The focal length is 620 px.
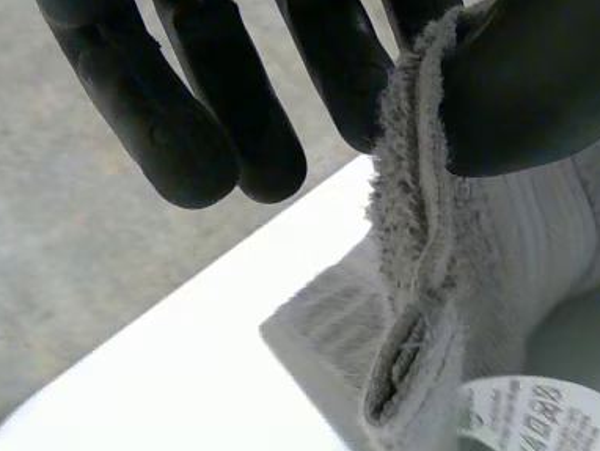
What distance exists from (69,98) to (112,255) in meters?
0.16

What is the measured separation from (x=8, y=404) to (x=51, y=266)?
0.481 feet

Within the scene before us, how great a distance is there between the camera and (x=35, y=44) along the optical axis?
60.0 centimetres

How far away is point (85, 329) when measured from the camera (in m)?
0.66

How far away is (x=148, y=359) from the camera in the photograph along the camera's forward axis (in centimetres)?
57.2

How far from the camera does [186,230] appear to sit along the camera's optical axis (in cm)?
66.9

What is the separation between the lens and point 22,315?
0.65 meters

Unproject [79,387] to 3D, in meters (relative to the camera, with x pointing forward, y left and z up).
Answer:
(0.610, 0.206, -0.152)

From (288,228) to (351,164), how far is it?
0.366 feet

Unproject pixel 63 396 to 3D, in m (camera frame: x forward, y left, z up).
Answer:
(0.616, 0.222, -0.162)

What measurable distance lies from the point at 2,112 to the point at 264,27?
265mm

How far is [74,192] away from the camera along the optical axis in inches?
24.99

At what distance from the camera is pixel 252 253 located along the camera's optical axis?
635 millimetres

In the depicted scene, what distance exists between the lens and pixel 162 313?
63.7 centimetres
